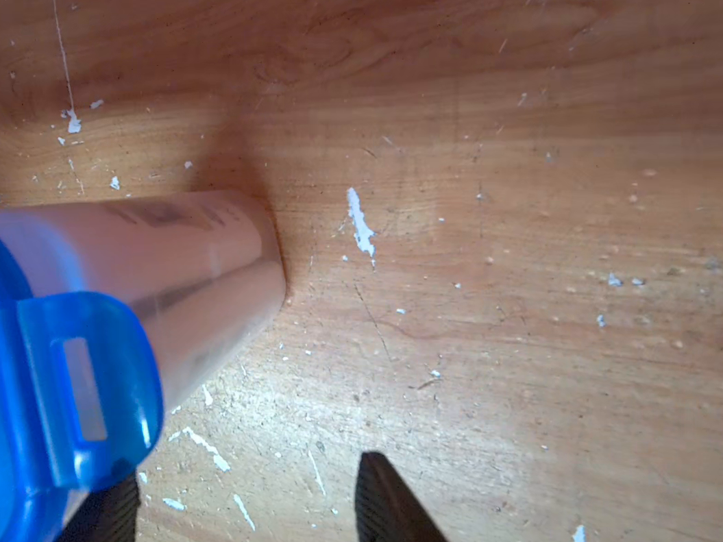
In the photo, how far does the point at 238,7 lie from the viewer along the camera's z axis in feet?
0.649

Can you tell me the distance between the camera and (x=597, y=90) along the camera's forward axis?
0.179 m

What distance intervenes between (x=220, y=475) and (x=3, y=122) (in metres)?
0.242

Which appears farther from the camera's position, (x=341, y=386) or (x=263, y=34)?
(x=341, y=386)

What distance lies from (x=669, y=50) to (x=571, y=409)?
121 millimetres

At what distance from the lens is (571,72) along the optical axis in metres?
0.179

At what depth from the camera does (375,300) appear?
0.211 meters

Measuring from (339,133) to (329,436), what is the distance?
0.132m

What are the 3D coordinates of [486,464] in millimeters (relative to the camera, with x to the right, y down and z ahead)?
(47, 72, 215)

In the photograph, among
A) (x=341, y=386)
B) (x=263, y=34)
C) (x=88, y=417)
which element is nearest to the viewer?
(x=88, y=417)

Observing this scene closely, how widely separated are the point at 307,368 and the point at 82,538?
15.8cm

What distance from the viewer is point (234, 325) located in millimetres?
169

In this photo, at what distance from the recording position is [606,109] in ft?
0.588

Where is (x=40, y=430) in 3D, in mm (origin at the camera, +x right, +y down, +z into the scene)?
(-70, 33, 91)

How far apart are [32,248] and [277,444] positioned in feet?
0.547

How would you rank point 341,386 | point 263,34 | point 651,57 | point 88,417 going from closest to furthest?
point 88,417, point 651,57, point 263,34, point 341,386

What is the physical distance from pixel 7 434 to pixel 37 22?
0.245 metres

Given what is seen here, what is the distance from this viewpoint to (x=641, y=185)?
18.2 cm

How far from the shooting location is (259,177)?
212 millimetres

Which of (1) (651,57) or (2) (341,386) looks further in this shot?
(2) (341,386)

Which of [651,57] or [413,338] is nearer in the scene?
[651,57]

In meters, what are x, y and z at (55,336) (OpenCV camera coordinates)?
(-0.068, 0.014, 0.092)

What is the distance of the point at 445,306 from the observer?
20.5 centimetres
